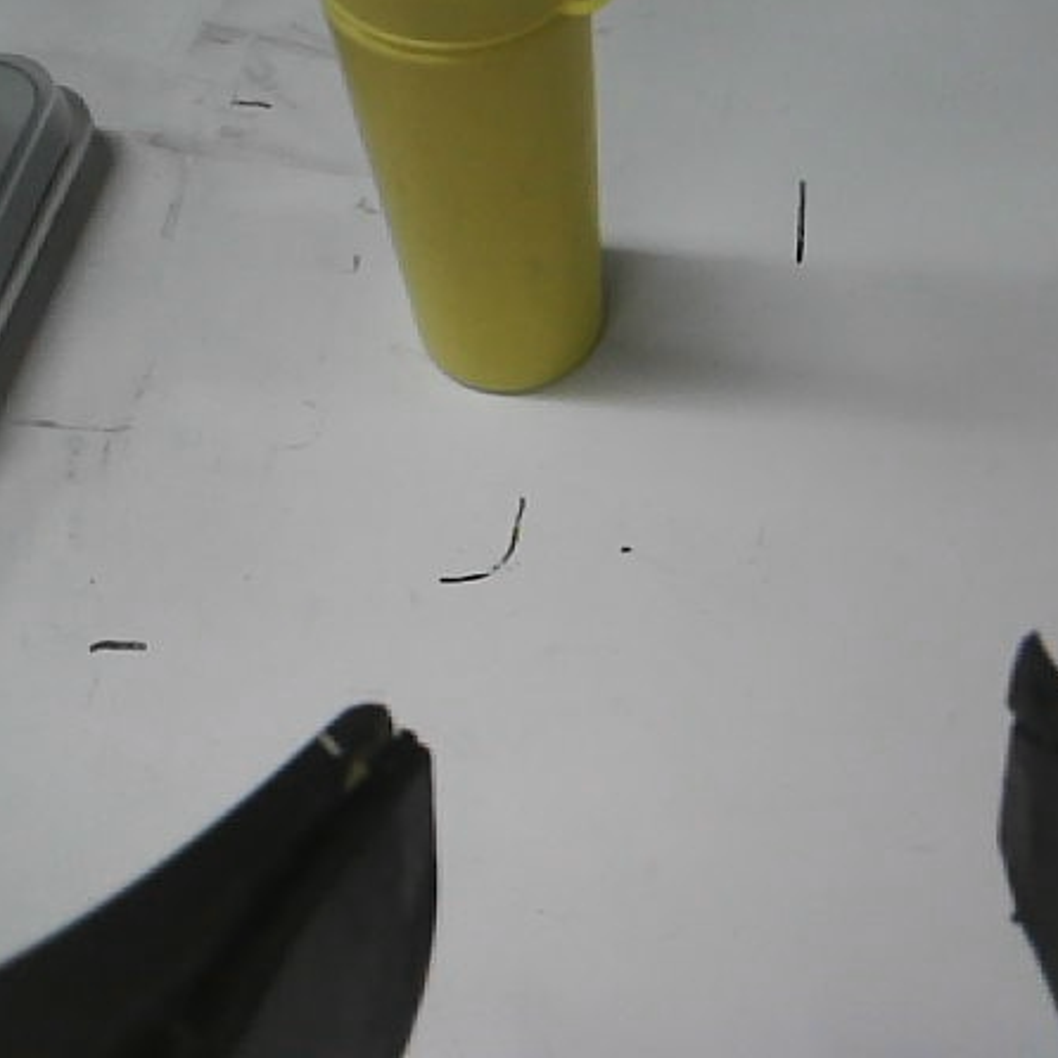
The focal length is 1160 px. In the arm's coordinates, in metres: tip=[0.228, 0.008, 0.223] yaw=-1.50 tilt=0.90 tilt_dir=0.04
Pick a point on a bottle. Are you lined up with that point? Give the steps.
Bottle: at (461, 15)
Going straight down, the gripper lands at: (686, 1016)
Error right in the picture ≈ -0.049 m
Error up in the picture ≈ 0.178 m
Picture right, in the arm's axes = (cos(yaw), sin(yaw)) = (cos(-1.50), sin(-1.50)) = (0.071, -0.997)
Picture up, in the arm's axes = (-sin(yaw), cos(yaw)) = (0.997, 0.071)
Move = error right × picture right + error up × picture up = -0.049 × (0.071, -0.997) + 0.178 × (0.997, 0.071) = (0.174, 0.061) m
Goal = tip + move = (0.228, 0.008) + (0.174, 0.061) = (0.402, 0.069) m
Distance to move = √(0.174² + 0.061²) = 0.184 m
Lined up (within 0.02 m)? 0.184 ≥ 0.02, so no
